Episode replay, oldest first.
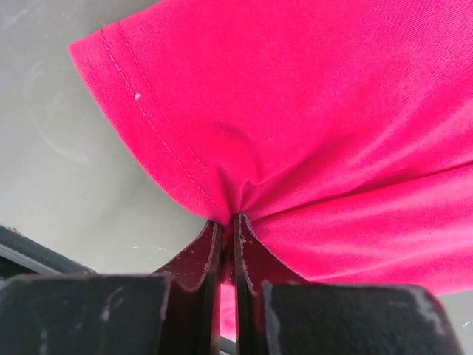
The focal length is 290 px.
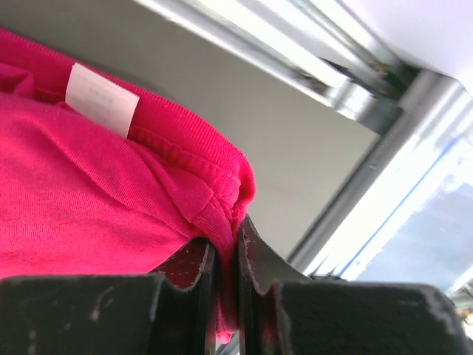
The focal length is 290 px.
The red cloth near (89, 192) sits 11.9 centimetres from the camera.
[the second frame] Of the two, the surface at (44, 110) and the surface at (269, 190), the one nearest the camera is the surface at (44, 110).
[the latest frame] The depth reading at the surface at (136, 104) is 12.0 centimetres.
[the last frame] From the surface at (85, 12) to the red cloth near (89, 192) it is 7.2 centimetres.
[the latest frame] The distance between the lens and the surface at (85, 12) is 11.4 centimetres.
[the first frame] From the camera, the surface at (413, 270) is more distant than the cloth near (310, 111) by 4.7 centimetres.
